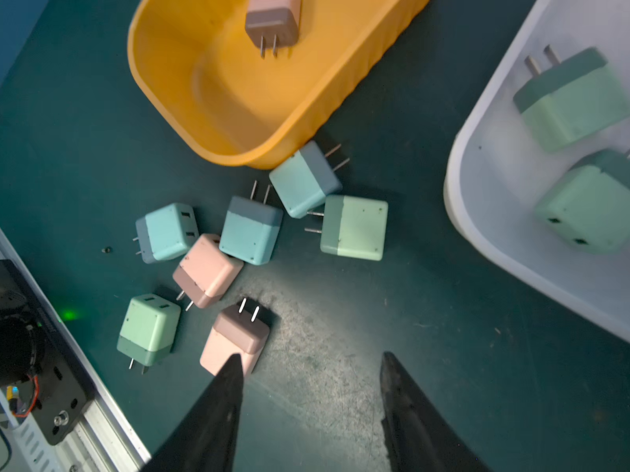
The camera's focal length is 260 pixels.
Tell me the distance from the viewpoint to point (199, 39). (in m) about 0.238 metres
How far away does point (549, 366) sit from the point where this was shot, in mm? about 188 millimetres
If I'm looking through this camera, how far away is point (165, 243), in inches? about 8.9 inches
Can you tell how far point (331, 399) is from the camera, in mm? about 218 millimetres
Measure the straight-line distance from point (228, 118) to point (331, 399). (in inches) about 9.7 inches
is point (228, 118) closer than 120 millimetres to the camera no
